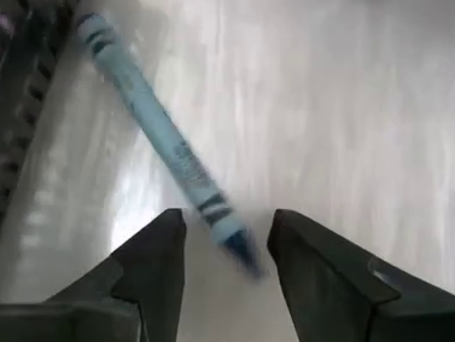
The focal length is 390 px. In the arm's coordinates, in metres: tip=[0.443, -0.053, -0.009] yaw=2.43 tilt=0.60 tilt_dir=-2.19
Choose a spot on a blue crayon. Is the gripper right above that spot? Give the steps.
Blue crayon: at (181, 167)
Where the gripper would land: (230, 226)
Gap right in the picture ≈ -0.014 m
Gap up in the picture ≈ 0.016 m
Picture right, in the arm's axes = (cos(yaw), sin(yaw)) = (cos(2.43), sin(2.43)) = (-0.757, 0.653)
Picture up, in the arm's axes = (-sin(yaw), cos(yaw)) = (-0.653, -0.757)
Move = gap right × picture right + gap up × picture up = -0.014 × (-0.757, 0.653) + 0.016 × (-0.653, -0.757) = (0.000, -0.021) m
New position = tip + move = (0.443, -0.053) + (0.000, -0.021) = (0.443, -0.074) m
Distance to move = √(0.000² + (-0.021)²) = 0.021 m
Lined up (within 0.02 m)? 0.021 ≥ 0.02, so no
